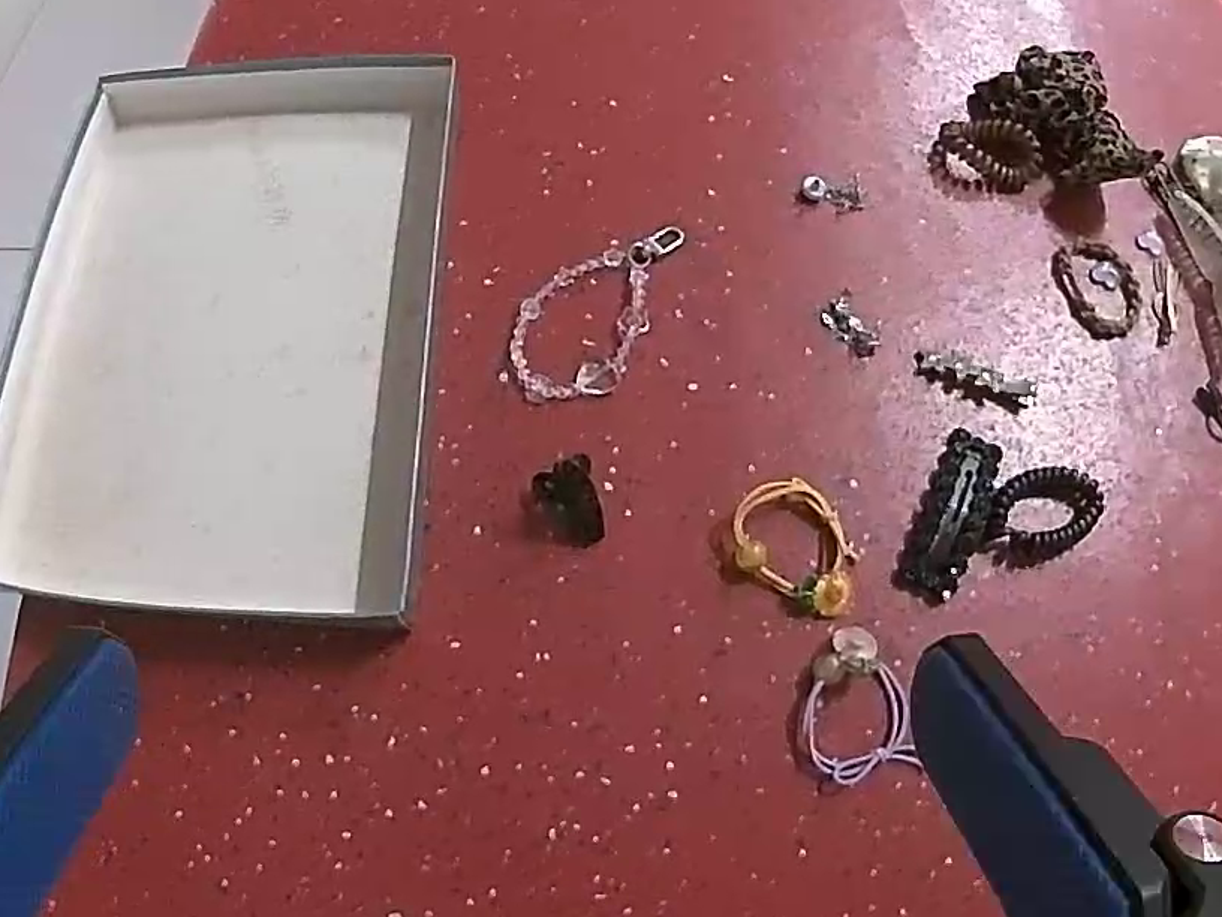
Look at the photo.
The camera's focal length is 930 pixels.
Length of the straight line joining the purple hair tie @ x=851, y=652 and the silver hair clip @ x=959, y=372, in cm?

14.6 cm.

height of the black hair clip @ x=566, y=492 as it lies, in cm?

2.9 cm.

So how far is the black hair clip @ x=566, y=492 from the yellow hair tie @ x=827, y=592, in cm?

11.7 cm.

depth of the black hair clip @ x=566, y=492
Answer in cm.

37.2 cm.

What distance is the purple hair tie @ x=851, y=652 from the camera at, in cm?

34.6 cm.

